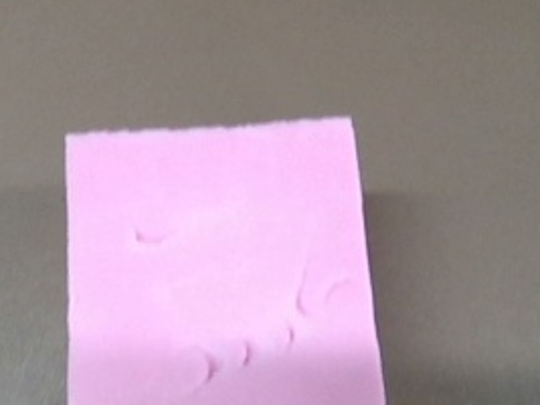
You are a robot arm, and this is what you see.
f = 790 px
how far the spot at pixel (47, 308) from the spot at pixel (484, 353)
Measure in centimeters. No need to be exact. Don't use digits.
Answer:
twelve centimetres
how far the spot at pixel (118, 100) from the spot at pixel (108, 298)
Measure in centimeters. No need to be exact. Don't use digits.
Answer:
nine centimetres
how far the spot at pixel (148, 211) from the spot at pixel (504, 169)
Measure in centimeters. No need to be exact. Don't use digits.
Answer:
eleven centimetres
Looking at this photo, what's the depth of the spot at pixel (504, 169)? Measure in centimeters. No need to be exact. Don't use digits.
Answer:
twenty-three centimetres
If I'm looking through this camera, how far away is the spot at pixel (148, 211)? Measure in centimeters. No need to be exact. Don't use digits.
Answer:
sixteen centimetres
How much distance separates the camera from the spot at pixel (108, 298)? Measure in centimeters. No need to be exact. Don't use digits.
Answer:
sixteen centimetres
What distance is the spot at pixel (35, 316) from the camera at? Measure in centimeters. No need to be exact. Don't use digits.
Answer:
twenty-one centimetres
